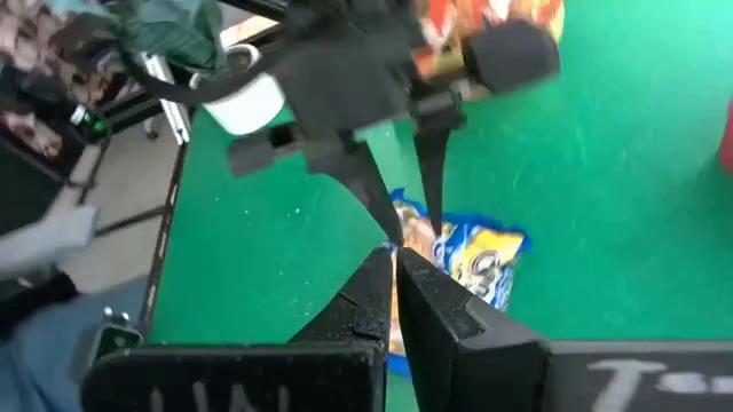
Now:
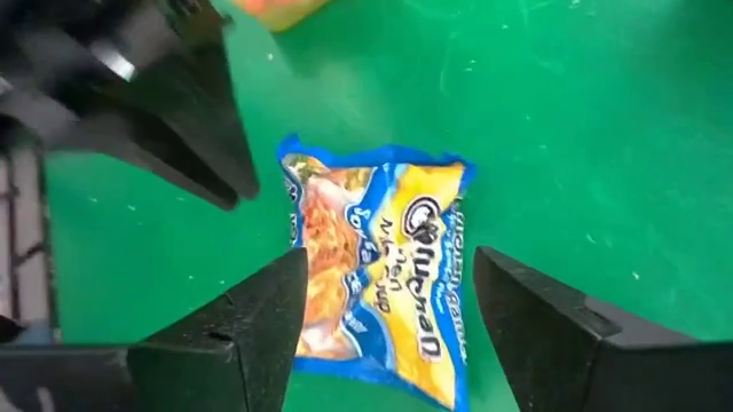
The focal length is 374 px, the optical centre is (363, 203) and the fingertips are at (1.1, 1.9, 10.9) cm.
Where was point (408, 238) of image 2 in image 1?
[476, 275]
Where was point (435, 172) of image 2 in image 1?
[501, 237]
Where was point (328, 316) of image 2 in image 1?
[396, 318]
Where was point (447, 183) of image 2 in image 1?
[508, 246]
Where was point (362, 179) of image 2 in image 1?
[447, 229]
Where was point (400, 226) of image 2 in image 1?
[468, 265]
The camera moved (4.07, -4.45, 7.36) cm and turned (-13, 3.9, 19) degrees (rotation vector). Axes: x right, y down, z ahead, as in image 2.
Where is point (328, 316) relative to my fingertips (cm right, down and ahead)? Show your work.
Same point in image 1: (396, 318)
Lens distortion: small
Without the rotation = (396, 318) rotated by (13, -3.9, -19) degrees = (390, 219)
Disparity in y = 219 - 316 = -97 px
Pixels from centre = 219 - 203 = 16 px
Depth = (focal length * move down - pixels from centre * move ahead) / disparity = (374 * (-4.45) - 16 * 7.36) / (-97) = (-1664.3 - 117.76) / (-97) = -1782.06 / (-97) = 18.4 cm
Right of the camera = (x - centre x) * depth / focal length = (328 - 363) * 18.4 / 374 = -1.7 cm
Down from the camera = (y - centre y) * depth / focal length = (316 - 203) * 18.4 / 374 = 5.6 cm
From the fingertips = (right, down, depth) - fingertips = (-1.7, 5.6, 18.4) - (1.1, 1.9, 10.9) = (-2.8, 3.7, 7.5) cm
Between the fingers? no
